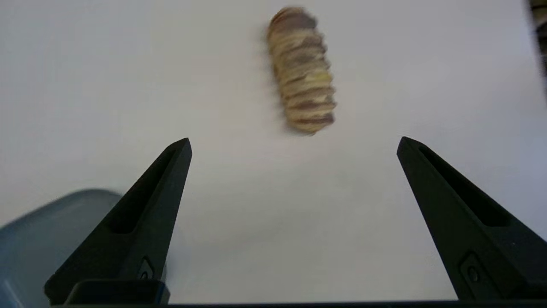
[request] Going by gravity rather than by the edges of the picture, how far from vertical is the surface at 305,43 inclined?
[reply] About 86 degrees
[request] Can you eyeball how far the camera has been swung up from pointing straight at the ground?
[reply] About 19 degrees
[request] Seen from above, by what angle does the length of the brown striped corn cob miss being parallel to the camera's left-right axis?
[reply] About 79 degrees
